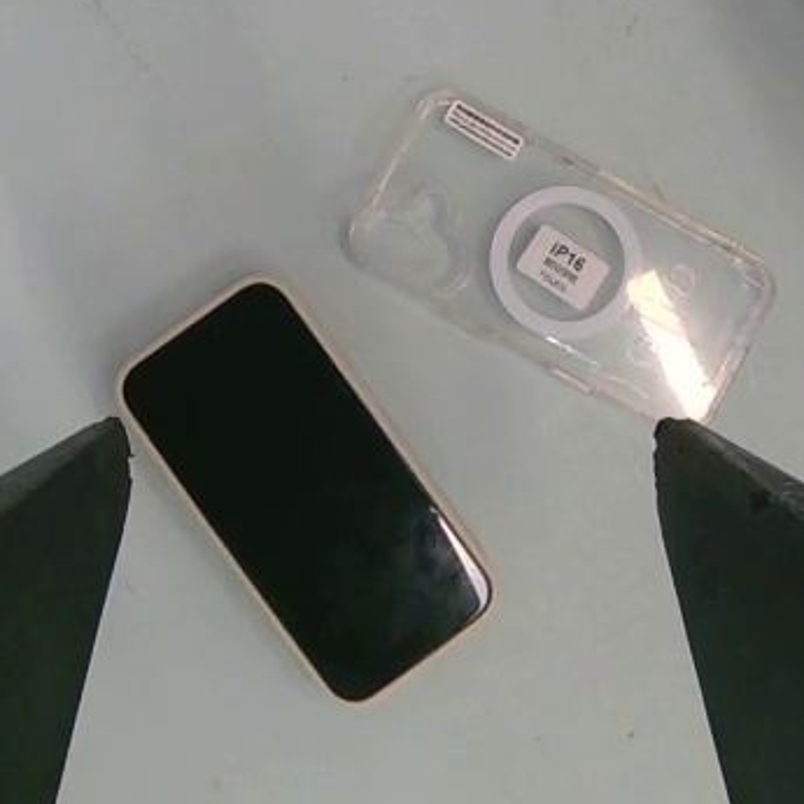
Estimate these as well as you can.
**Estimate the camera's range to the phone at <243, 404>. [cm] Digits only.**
32

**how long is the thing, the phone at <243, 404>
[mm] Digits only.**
147

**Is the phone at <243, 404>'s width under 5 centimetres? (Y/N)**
N

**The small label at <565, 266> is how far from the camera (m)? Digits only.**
0.34

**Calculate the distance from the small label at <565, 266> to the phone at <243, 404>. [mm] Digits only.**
127

